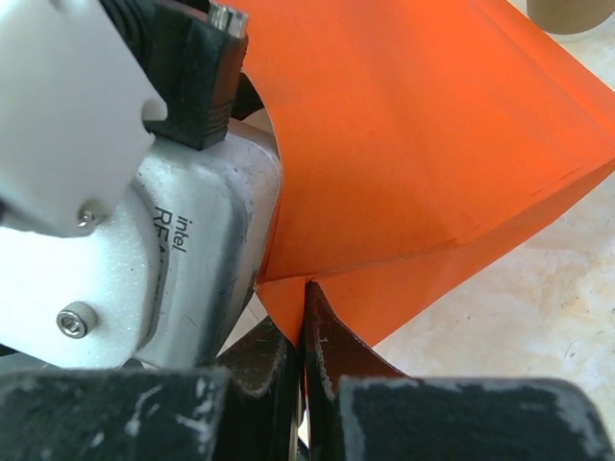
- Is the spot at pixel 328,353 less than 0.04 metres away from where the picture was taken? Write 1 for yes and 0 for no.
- 0
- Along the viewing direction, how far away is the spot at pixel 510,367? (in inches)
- 11.2 inches.
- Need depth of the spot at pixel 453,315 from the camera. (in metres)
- 0.310 metres.
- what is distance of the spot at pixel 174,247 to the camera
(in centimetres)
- 10.8 centimetres.
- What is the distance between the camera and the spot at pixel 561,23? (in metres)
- 0.327 metres.
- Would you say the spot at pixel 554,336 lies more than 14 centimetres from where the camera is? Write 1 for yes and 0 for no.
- 1
